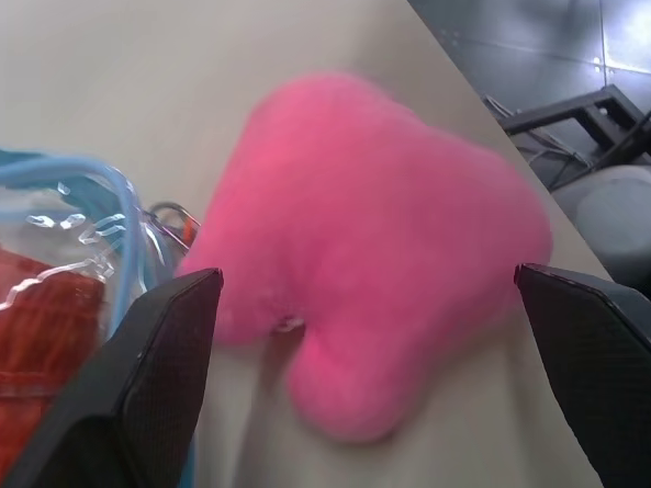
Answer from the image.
I'd like to know which is nearer the camera: the spot at pixel (380, 226) or the spot at pixel (143, 487).
The spot at pixel (143, 487).

Let me check the distance from the spot at pixel (143, 487) to the spot at pixel (570, 374).
3.0 inches.

Give me the range from the camera to the spot at pixel (573, 398).
3.1 inches.

In terms of depth, which comes first from the camera: the spot at pixel (397, 212) or the spot at pixel (53, 238)?
The spot at pixel (397, 212).

Range to the spot at pixel (570, 374)?
3.2 inches.

How far is the spot at pixel (131, 337) from me, looking through this camera?
2.6 inches.

Say how far the spot at pixel (131, 337) is from the spot at pixel (380, 226).
2.3 inches.

How distant is the spot at pixel (573, 398) from the spot at pixel (53, 238)?
7.0 inches.

